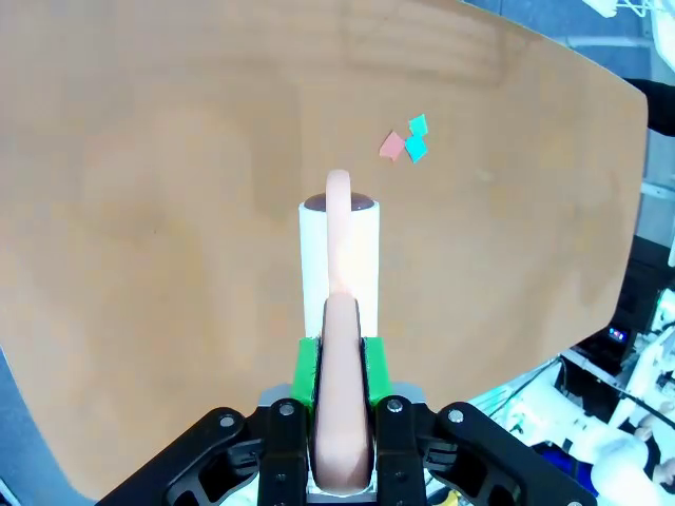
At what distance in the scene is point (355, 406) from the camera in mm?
112

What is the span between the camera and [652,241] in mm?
1951

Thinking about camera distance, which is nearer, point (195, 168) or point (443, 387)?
point (195, 168)

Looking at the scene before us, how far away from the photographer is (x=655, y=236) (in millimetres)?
2047

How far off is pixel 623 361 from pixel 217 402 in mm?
2949

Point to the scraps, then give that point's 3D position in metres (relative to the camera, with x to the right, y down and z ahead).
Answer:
(406, 141), at (0.075, -0.126, 0.395)

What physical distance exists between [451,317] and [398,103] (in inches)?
11.58

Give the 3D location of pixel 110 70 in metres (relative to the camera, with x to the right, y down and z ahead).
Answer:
(-0.190, -0.159, 0.254)

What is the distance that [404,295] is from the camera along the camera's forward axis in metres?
0.459

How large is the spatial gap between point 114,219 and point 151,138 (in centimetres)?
7.8

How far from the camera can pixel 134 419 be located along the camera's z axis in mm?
356

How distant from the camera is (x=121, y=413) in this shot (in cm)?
34.8

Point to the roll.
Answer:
(362, 258)

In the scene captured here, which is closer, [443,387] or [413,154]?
[413,154]

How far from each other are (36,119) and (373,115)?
12.71 inches

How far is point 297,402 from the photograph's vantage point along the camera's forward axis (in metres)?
0.109

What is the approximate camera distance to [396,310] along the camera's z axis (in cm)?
46.1

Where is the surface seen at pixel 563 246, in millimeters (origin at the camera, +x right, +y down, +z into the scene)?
(399, -23, 591)

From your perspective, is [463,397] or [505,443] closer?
[505,443]
